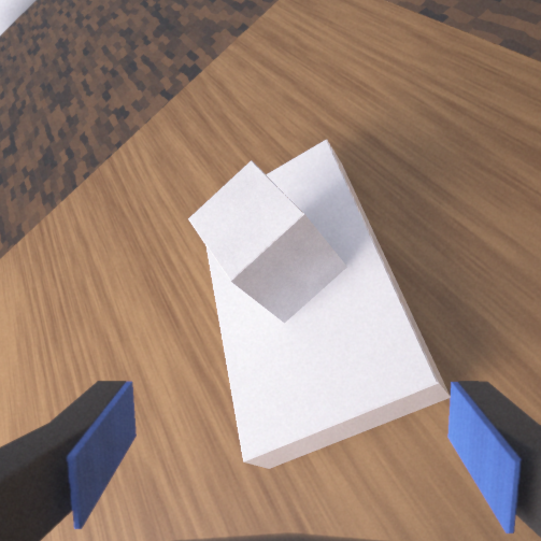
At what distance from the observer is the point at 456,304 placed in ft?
0.802

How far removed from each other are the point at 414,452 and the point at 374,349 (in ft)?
0.167

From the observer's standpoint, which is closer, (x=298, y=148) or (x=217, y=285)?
(x=217, y=285)

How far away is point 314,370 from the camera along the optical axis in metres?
0.237

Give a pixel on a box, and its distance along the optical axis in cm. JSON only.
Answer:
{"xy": [330, 341], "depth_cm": 23.9}

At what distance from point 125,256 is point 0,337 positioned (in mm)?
148

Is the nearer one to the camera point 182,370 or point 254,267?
point 254,267

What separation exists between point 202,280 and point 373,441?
0.166 metres

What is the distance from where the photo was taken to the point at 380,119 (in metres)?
0.328

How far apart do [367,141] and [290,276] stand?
0.140m

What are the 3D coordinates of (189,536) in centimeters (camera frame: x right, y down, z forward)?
(-4.4, 14.3, 26.0)

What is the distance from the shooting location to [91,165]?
83.61 inches

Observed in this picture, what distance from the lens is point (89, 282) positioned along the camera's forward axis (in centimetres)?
40.9

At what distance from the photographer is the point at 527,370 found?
21.5cm

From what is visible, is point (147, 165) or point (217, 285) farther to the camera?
point (147, 165)

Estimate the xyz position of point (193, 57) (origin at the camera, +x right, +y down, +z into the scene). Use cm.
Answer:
(-34.7, -95.4, 211.9)

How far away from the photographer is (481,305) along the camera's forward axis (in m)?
0.238

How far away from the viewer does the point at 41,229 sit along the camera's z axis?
19.33 inches

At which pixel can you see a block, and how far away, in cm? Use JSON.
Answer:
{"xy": [266, 243], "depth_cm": 21.6}
